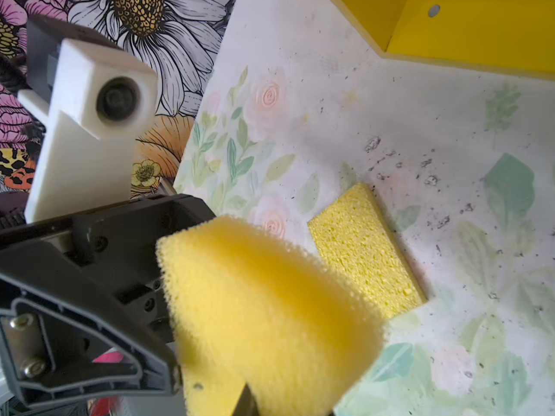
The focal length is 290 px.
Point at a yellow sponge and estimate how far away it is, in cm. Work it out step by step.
Pixel: (360, 251)
Edge pixels: (335, 202), (393, 316)
Size in the image = √((393 − 335)² + (316 − 202)²) = 128 px
Real size ≈ 11.7 cm
Depth = focal length × real size ÷ size in the image = 290 × 11.7 ÷ 128 = 26.5 cm
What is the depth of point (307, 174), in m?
0.356
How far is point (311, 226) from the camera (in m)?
0.326
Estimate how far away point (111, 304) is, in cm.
10.6
